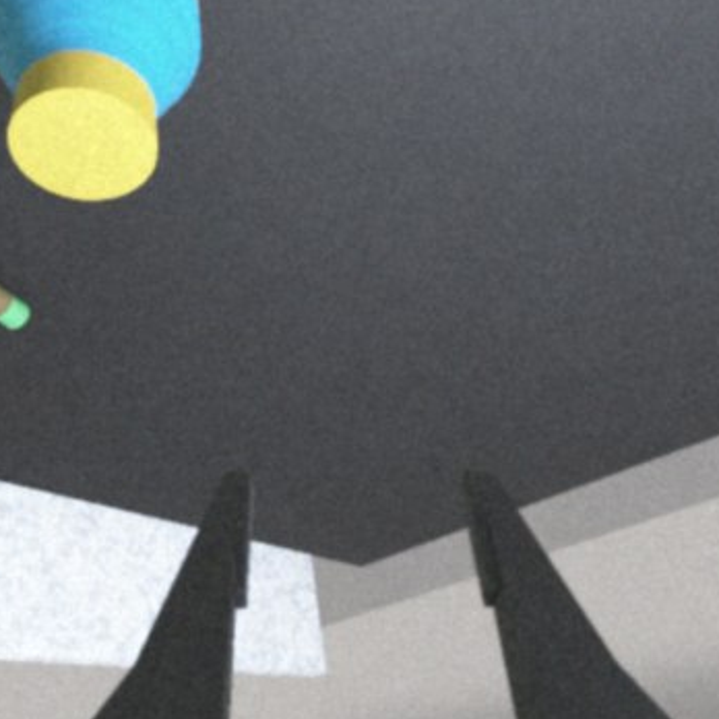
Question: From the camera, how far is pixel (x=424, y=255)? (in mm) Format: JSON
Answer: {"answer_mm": 398}

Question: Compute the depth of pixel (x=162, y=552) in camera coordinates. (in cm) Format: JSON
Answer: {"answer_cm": 77}

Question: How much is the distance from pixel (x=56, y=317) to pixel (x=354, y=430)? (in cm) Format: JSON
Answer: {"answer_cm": 27}

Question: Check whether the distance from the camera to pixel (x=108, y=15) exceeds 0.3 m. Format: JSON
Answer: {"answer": false}

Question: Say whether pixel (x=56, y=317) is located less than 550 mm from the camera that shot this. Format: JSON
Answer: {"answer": true}

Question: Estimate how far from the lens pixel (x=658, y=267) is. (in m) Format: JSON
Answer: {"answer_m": 0.45}

